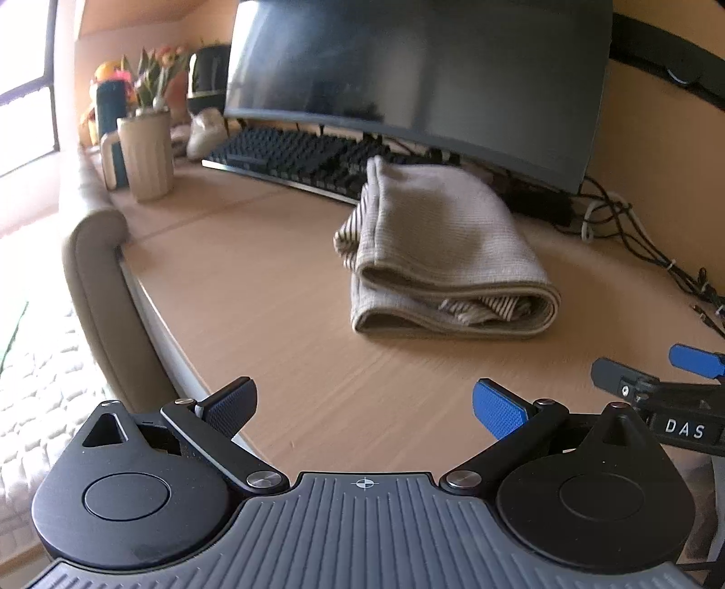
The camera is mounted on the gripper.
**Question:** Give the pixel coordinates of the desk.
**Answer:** (254, 290)

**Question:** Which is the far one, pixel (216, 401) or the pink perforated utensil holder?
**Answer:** I don't see the pink perforated utensil holder anywhere in the frame.

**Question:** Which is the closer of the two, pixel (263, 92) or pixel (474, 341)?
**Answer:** Checking pixel (263, 92) against pixel (474, 341), the one with less depth is pixel (474, 341).

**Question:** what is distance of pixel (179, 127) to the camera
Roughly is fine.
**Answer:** The distance from the camera to pixel (179, 127) is 65 centimeters.

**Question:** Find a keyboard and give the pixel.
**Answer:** (298, 156)

